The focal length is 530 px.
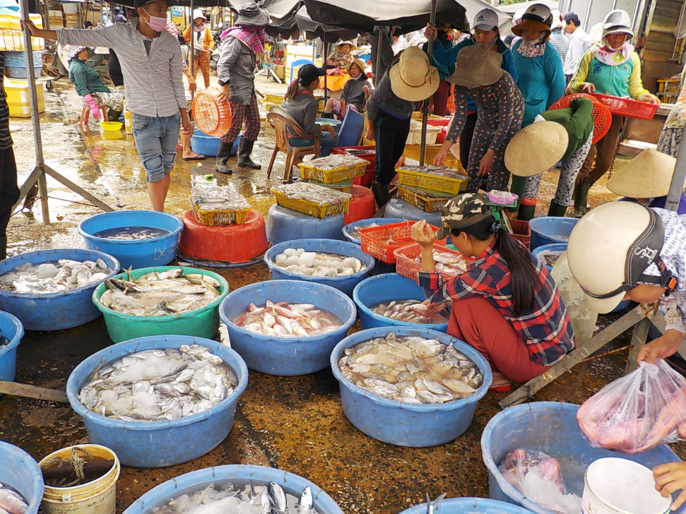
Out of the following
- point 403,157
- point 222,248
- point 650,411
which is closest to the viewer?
point 650,411

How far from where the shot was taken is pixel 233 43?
7.39 metres

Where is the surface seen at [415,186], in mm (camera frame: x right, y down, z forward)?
(760, -735, 5494)

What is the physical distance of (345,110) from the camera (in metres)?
10.4

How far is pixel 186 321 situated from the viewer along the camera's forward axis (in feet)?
11.1

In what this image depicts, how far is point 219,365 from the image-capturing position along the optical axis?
119 inches

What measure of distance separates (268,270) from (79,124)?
7.74 meters

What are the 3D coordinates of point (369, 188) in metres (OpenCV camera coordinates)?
(0.35, -0.90, 6.83)

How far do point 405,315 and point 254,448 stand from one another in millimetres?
1510

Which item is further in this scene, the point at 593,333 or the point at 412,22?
the point at 412,22

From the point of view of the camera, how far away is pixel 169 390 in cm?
275

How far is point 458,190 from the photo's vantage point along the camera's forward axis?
5240mm

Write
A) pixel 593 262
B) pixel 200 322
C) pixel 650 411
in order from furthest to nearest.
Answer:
pixel 200 322
pixel 650 411
pixel 593 262

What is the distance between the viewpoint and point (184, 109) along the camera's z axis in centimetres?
509

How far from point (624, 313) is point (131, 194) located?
18.8ft

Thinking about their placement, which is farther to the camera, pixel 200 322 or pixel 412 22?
pixel 412 22

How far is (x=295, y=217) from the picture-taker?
16.9 ft

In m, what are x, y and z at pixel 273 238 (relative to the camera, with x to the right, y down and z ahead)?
(-0.72, -0.19, 5.38)

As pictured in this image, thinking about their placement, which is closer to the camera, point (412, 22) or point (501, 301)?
point (501, 301)

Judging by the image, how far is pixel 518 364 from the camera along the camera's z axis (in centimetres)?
315

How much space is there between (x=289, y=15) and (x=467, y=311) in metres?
5.75

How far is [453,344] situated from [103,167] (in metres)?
6.61

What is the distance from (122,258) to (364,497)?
2.92 metres
